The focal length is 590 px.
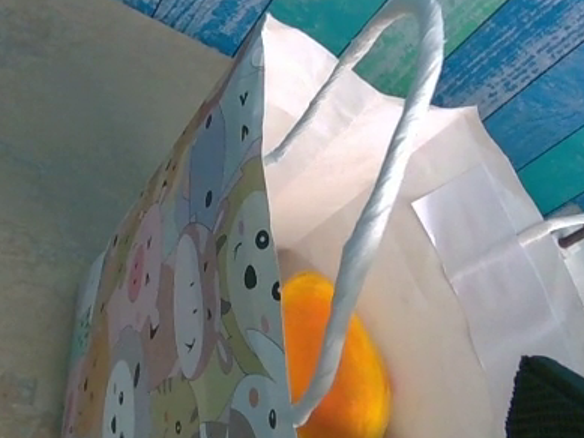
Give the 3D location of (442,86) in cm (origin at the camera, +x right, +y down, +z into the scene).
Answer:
(16.3, -14.6, 65.0)

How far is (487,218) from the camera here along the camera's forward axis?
0.855ft

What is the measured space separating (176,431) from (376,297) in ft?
0.476

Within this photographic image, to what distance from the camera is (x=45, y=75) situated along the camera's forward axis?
0.467 meters

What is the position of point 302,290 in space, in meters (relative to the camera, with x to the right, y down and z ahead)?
(0.005, 0.038, 0.318)

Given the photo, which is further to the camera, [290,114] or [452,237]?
[452,237]

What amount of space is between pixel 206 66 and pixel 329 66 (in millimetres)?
377

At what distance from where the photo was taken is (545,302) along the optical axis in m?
0.242

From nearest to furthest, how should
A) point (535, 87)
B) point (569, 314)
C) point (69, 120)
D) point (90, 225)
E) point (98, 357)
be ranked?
point (569, 314), point (98, 357), point (90, 225), point (69, 120), point (535, 87)

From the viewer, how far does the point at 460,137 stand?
26.4cm

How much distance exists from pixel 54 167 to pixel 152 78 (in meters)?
0.142

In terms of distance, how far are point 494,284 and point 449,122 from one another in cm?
7.2

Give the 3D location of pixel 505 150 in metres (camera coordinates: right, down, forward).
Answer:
(0.255, -0.083, 0.724)

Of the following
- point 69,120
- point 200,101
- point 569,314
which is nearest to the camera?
point 569,314

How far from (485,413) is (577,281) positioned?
0.253m

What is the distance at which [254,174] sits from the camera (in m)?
0.177

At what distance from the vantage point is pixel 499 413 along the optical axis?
25.0 centimetres

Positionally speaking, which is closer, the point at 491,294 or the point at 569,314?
the point at 569,314

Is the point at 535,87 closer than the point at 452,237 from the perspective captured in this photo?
No

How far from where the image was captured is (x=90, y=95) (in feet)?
1.587

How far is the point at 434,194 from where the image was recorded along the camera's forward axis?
0.280m

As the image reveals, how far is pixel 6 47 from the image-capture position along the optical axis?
0.459 meters

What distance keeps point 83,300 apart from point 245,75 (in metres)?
0.238
